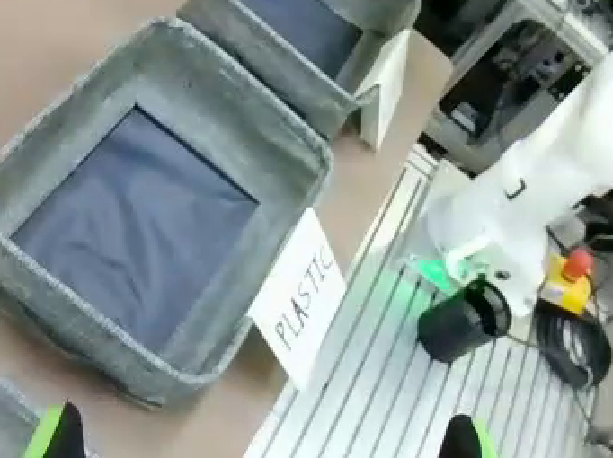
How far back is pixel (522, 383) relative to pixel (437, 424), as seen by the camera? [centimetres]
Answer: About 12.5 cm.
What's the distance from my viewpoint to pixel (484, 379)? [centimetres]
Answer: About 90.4 cm.
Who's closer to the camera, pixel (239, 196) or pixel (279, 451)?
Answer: The closer one is pixel (239, 196).
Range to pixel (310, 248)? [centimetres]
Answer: 52.1 cm, roughly.
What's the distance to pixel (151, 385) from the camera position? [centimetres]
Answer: Somewhere near 43.6 cm.
